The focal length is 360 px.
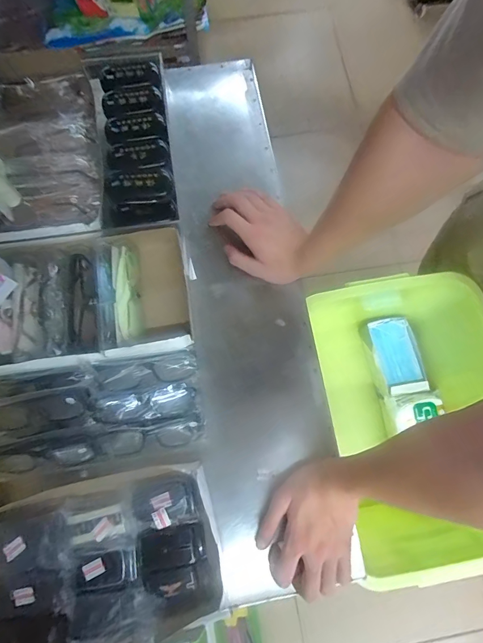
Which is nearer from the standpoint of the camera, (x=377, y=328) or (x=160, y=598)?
(x=160, y=598)

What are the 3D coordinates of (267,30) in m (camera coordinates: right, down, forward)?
(0.114, -1.266, 1.558)

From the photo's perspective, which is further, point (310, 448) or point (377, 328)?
point (377, 328)

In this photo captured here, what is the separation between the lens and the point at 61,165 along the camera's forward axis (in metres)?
0.52

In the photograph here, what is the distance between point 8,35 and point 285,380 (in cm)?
143.2

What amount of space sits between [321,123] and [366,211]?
1878 millimetres

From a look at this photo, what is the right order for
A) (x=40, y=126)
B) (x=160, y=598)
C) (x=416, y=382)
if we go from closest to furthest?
1. (x=160, y=598)
2. (x=40, y=126)
3. (x=416, y=382)

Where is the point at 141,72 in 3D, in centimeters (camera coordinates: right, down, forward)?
(-14.5, -36.3, 52.2)

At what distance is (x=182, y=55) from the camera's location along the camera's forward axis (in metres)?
1.28

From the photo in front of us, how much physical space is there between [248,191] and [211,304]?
18.1 cm

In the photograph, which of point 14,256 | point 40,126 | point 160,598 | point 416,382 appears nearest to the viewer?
point 160,598

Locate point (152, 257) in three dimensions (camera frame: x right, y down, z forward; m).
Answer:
(-0.131, -0.095, 0.528)

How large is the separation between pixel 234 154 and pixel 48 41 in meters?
1.16

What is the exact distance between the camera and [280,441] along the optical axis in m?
0.49

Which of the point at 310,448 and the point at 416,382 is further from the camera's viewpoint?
the point at 416,382

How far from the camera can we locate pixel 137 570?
1.430 ft

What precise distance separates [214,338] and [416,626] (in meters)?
1.47

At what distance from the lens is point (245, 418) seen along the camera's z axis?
494mm

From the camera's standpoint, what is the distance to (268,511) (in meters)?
0.46

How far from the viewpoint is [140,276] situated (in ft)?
1.68

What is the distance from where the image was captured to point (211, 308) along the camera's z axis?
0.52m

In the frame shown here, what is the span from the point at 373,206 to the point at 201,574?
1.537 ft

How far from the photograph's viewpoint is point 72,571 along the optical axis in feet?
1.36
